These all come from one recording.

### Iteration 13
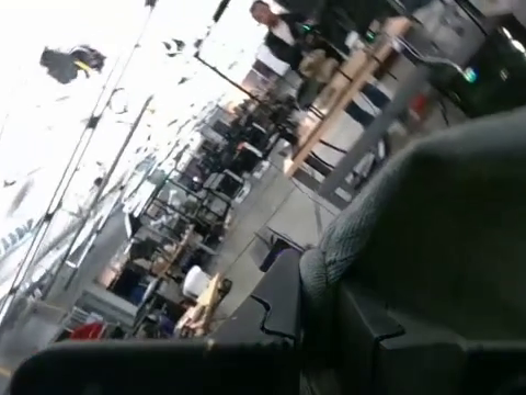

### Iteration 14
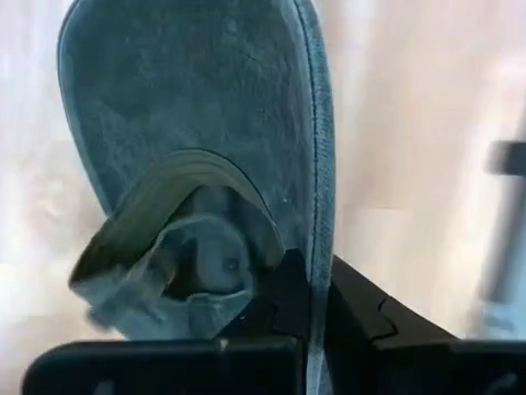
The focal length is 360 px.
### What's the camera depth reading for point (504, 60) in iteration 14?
about 0.25 m

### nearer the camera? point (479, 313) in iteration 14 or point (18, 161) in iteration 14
point (18, 161) in iteration 14

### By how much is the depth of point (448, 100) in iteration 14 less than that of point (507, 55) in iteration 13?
1.65 m

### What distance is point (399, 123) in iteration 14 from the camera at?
about 0.25 m

